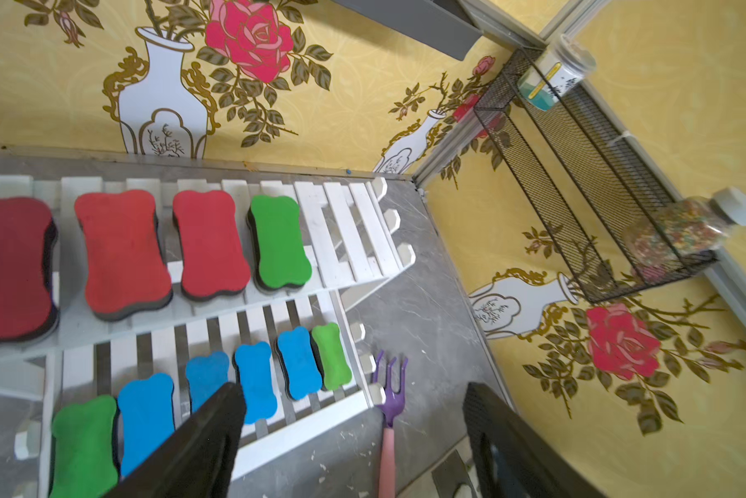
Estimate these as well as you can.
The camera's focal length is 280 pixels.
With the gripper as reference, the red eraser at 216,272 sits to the left.
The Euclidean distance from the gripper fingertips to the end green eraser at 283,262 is 12 cm.
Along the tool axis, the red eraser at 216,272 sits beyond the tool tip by 8 cm.
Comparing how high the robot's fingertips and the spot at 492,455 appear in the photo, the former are higher.
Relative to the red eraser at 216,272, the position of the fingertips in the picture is lower.
